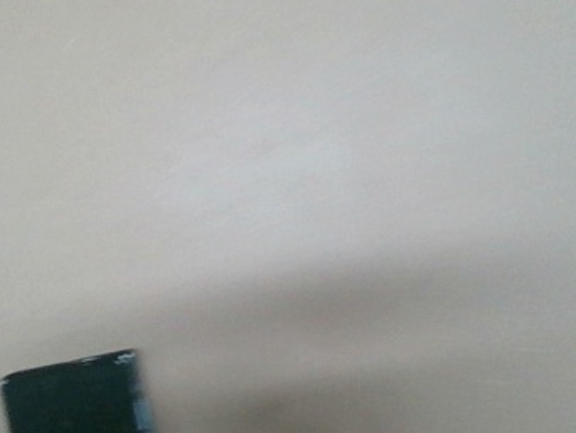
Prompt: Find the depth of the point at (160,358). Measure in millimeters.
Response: about 332 millimetres

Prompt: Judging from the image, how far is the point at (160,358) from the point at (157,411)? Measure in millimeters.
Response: about 28 millimetres

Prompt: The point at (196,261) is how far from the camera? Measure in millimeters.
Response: about 332 millimetres

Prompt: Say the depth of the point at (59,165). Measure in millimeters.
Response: about 335 millimetres

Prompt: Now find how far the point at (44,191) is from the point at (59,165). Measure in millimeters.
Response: about 16 millimetres

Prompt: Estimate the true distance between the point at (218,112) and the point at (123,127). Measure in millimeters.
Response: about 50 millimetres

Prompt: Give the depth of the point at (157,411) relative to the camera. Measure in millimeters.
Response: about 332 millimetres

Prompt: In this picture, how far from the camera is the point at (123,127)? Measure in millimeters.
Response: about 334 millimetres

